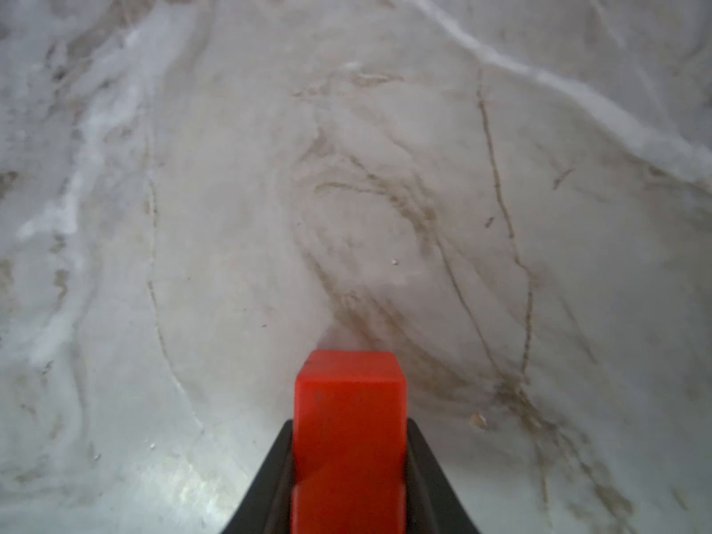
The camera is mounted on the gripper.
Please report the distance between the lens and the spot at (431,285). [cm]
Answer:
about 10.7 cm
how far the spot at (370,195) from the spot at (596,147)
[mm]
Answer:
about 80 mm
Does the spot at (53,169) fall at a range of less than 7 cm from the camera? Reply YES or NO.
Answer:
NO
